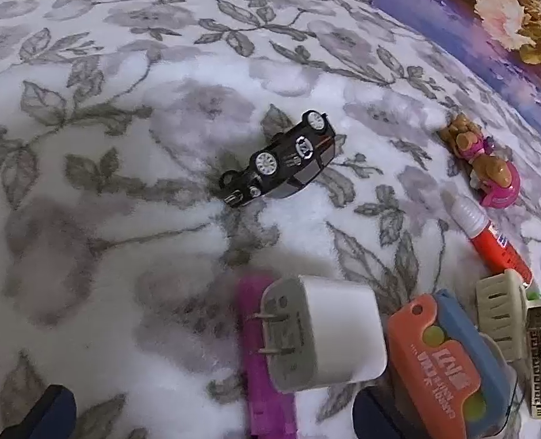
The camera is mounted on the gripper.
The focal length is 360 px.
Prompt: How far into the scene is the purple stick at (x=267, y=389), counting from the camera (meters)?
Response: About 0.124 metres

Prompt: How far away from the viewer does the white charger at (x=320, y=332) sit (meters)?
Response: About 0.114 metres

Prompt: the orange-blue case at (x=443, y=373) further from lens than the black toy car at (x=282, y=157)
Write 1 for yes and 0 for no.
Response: 0

